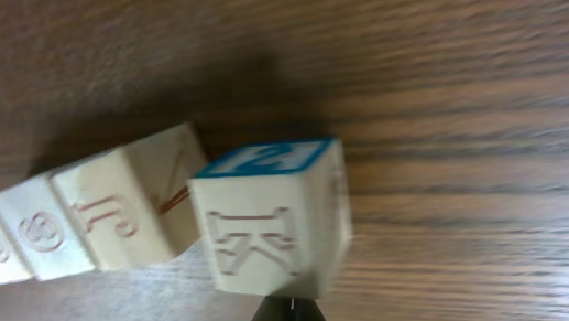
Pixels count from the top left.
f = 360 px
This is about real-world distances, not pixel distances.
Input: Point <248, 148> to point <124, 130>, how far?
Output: 48 mm
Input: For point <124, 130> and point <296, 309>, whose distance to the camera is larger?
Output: That would be point <124, 130>.
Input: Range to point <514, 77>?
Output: Looks like 80 mm.
